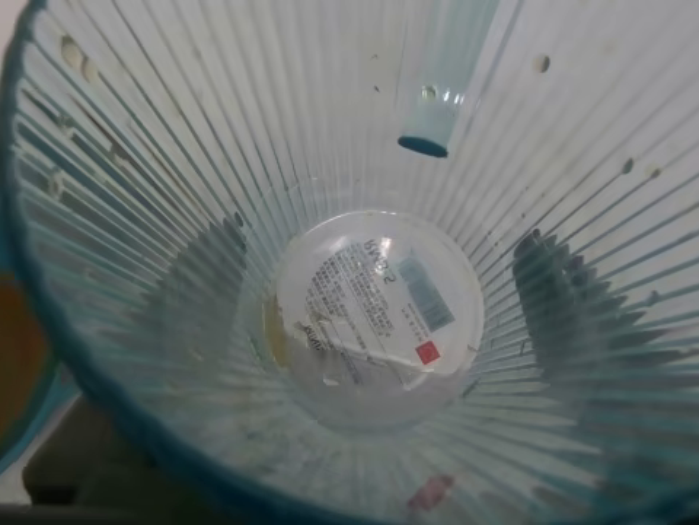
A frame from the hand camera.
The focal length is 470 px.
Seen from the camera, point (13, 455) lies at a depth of 0.316m.
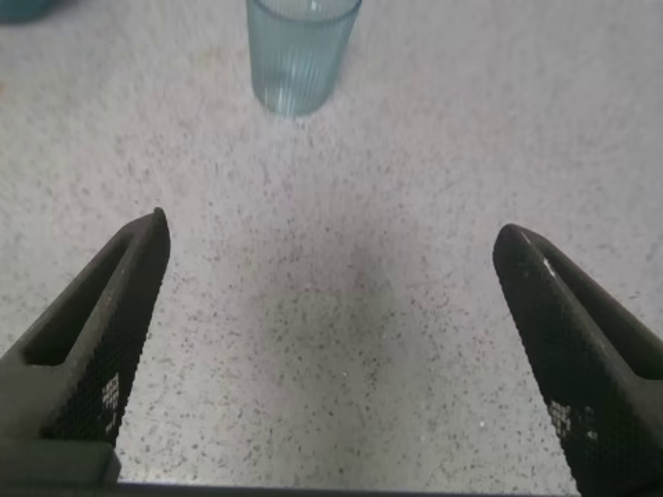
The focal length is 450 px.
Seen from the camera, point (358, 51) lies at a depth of 0.437m.
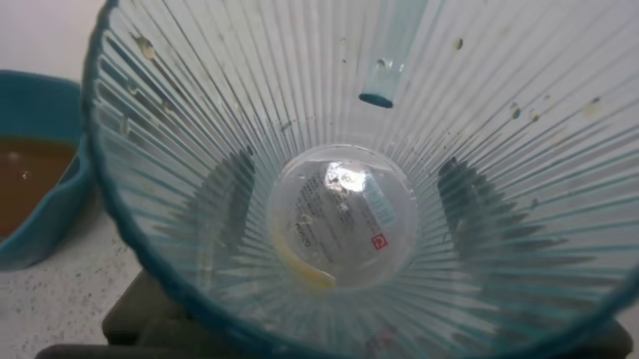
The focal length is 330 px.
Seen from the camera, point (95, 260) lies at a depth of 0.316m.
